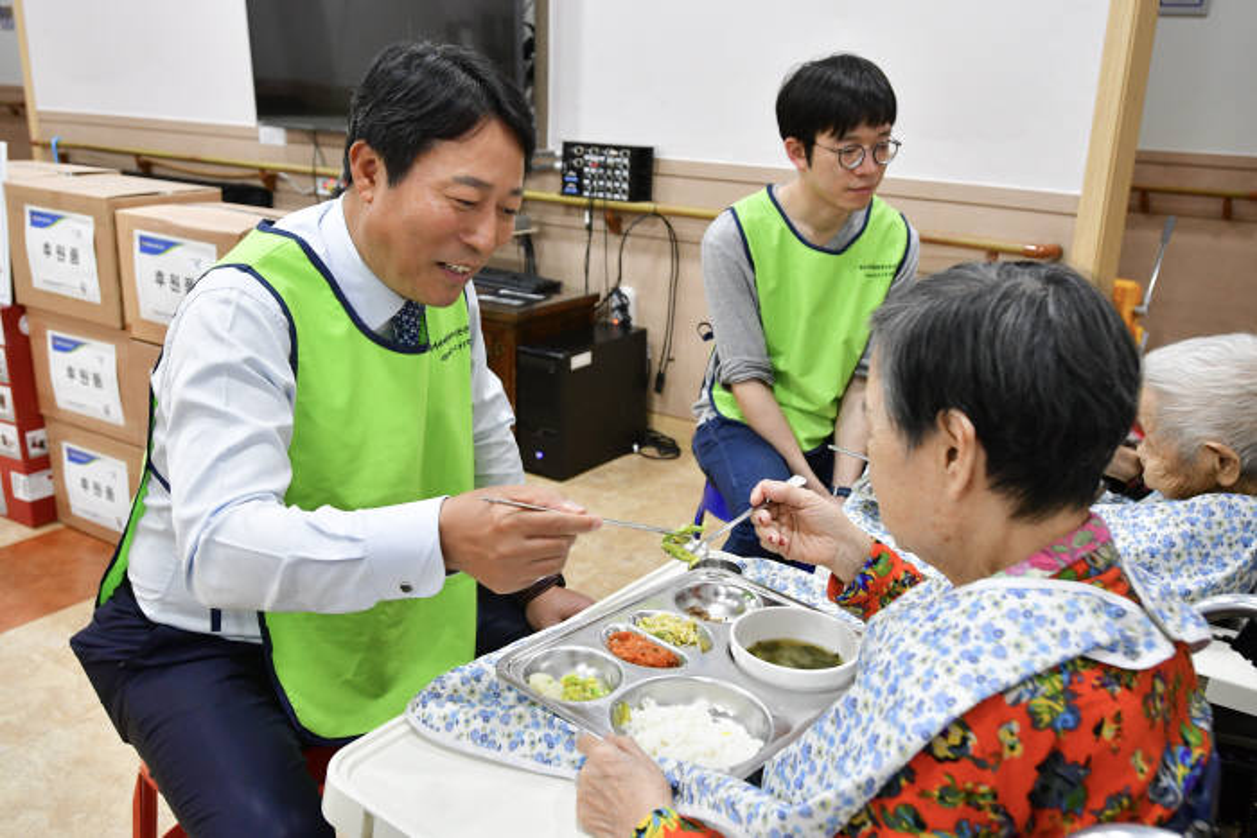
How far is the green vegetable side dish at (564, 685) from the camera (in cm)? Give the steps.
Endpoints: (531, 687), (607, 688)
True span ≈ 9.3 cm
Span in pixels = √((607 - 531)² + (688 - 687)²) = 76 px
Focal length ≈ 940 px
Distance = focal length × true span / span in pixels = 940 × 9.3 / 76 = 115.0 cm
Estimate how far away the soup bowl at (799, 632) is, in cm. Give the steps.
Endpoints: (728, 630), (858, 659)
True span ≈ 17.4 cm
Span in pixels = √((858 - 728)² + (659 - 630)²) = 133 px
Distance = focal length × true span / span in pixels = 940 × 17.4 / 133 = 123.0 cm
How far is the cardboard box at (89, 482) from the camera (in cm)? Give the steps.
Endpoints: (46, 429), (142, 461)
True span ≈ 31.8 cm
Span in pixels = √((142 - 46)² + (461 - 429)²) = 101 px
Distance = focal length × true span / span in pixels = 940 × 31.8 / 101 = 296.0 cm
